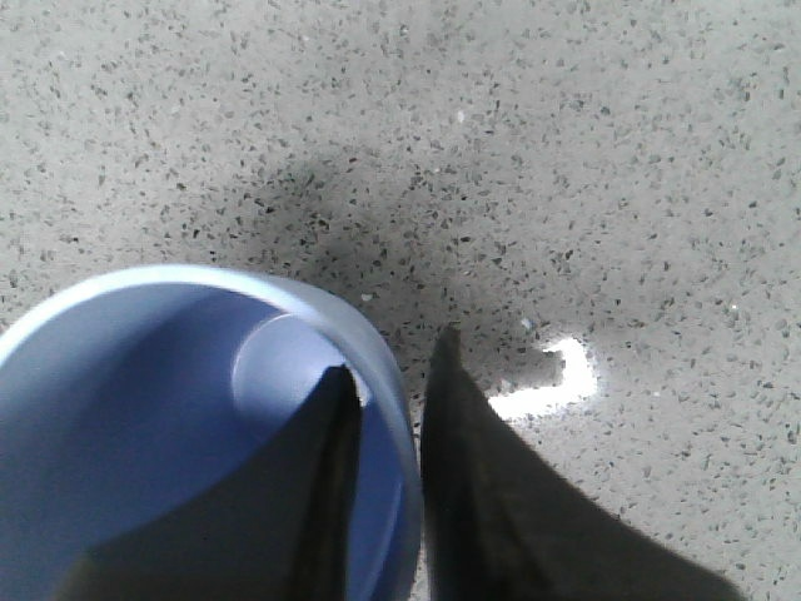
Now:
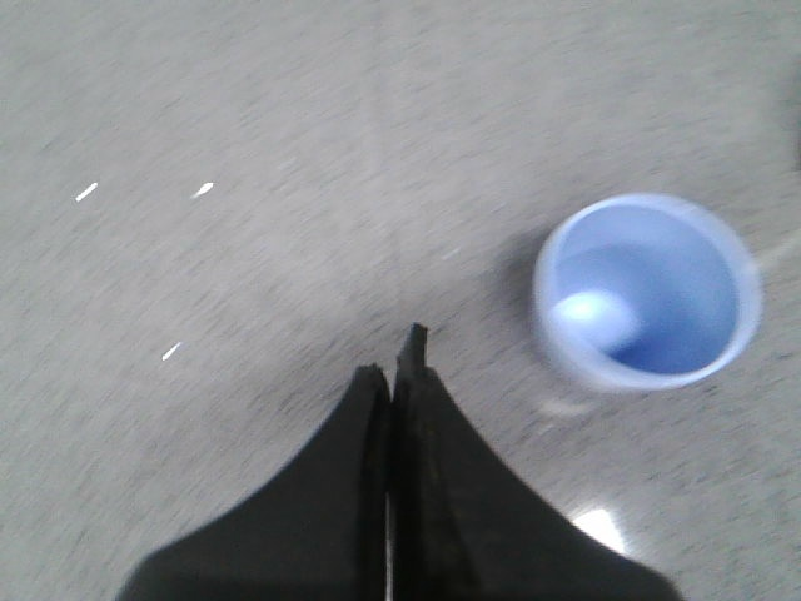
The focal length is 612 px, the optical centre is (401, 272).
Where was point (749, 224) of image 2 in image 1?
out of view
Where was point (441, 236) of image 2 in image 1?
[590, 72]
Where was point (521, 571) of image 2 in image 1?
on the gripper
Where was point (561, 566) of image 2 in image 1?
on the gripper
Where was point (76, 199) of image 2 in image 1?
out of view
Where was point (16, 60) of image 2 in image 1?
out of view
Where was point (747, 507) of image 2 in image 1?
out of view
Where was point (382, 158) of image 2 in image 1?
out of view
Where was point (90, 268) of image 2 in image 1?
out of view
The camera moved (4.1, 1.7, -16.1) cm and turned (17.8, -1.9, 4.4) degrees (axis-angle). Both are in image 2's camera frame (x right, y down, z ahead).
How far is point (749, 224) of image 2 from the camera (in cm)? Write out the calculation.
In image 1: out of view, so can't triangulate
Depth by eye: about 35.1 cm
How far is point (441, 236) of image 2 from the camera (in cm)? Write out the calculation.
In image 1: (590, 72)
Lens distortion: small
With the camera's turn undone = (590, 72) rotated by (-17.8, 1.9, -4.4) degrees = (594, 254)
Shift in x = 594 - 441 = 153 px
Pixels from centre = 594 - 401 = 193 px
Depth = (focal length * move right - pixels from centre * move ahead) / shift = (612 * 4.1 - 193 * (-16.1)) / 153 = (2509.2 - (-3107.3)) / 153 = 5616.5 / 153 = 36.7 cm
